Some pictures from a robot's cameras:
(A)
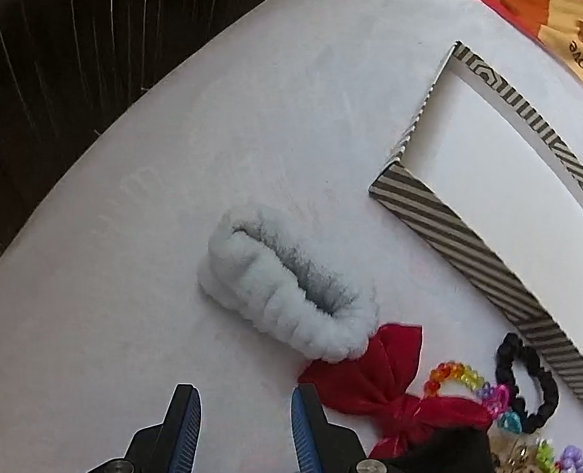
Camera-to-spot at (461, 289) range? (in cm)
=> Depth: 24.6 cm.
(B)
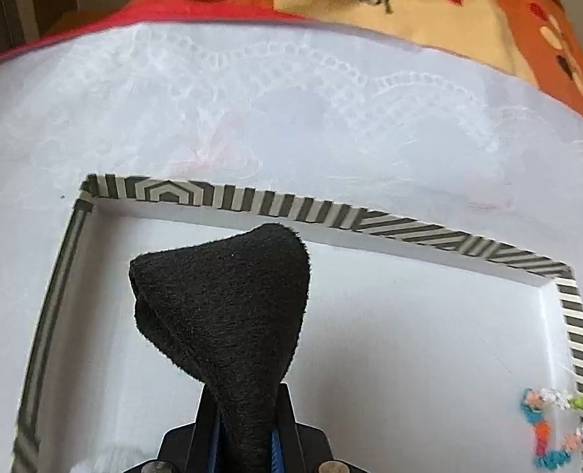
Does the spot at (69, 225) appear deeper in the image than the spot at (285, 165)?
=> nope
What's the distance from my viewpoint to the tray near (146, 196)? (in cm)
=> 19.6 cm, roughly.
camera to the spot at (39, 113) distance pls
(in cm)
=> 21.3 cm.
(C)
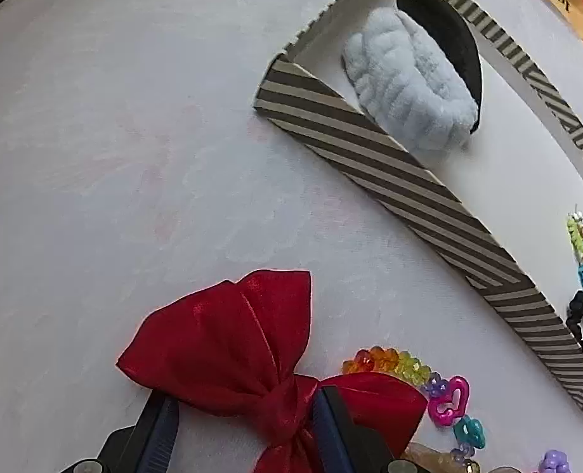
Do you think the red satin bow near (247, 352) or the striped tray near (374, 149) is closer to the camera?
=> The red satin bow is in front.
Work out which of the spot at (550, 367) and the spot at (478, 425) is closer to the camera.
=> It's the spot at (478, 425).
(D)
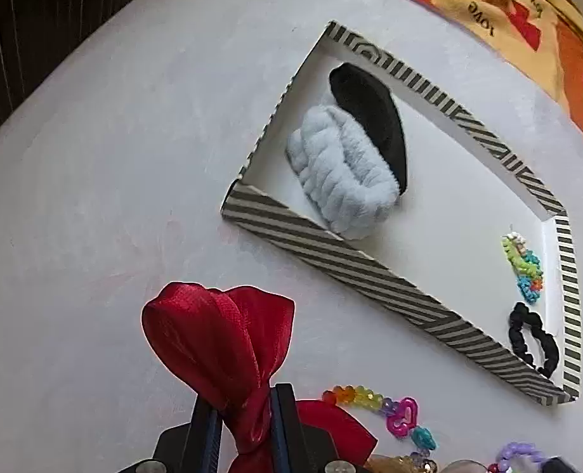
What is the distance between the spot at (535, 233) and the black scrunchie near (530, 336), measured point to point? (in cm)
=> ~13.7 cm
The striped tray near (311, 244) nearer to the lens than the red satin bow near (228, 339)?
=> nope
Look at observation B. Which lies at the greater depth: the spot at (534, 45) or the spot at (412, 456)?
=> the spot at (534, 45)
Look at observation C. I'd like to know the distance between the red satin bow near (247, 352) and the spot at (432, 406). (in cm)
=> About 9.9 cm, straight-line.
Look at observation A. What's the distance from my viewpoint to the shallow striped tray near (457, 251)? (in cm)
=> The shallow striped tray near (457, 251) sits about 23.8 cm away.
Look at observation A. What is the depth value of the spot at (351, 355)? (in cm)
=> I'd estimate 15.6 cm.
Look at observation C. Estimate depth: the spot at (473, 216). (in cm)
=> Approximately 15.3 cm.
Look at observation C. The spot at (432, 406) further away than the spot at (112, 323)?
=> yep
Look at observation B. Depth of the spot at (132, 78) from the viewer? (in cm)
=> Somewhere near 22.6 cm.
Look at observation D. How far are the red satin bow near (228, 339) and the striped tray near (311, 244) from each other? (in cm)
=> I'd say 11.7 cm.
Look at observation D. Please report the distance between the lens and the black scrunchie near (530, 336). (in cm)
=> Estimated at 30.2 cm.
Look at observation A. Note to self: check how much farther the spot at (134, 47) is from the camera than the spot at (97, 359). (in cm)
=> Close to 19.0 cm.
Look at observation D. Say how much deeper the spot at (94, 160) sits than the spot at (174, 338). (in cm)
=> The spot at (94, 160) is farther by 11.0 cm.
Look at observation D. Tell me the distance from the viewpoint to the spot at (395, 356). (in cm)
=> 23.0 cm or so.
